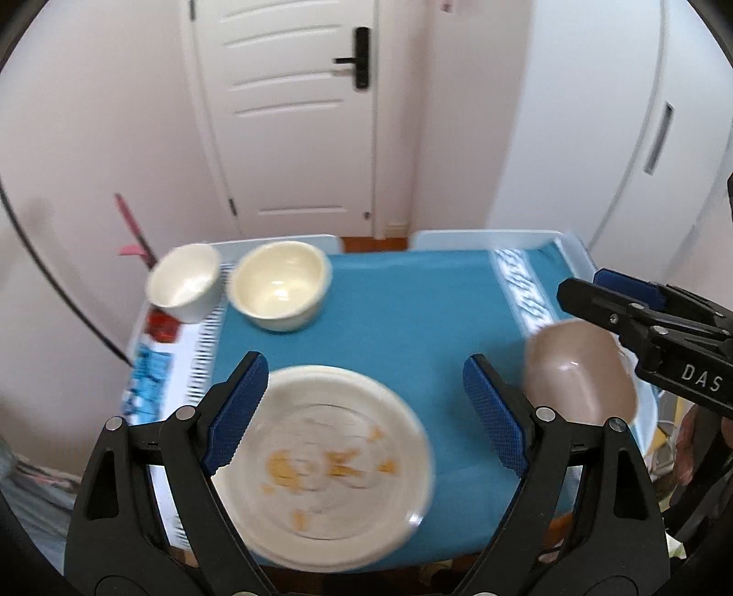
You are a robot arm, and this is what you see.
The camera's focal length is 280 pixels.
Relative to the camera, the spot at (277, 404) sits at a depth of 22 cm.
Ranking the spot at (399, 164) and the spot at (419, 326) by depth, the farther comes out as the spot at (399, 164).
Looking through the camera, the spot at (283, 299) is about 31 cm away.
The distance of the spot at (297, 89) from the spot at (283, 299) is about 90 cm.
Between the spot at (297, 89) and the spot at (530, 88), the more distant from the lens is the spot at (297, 89).
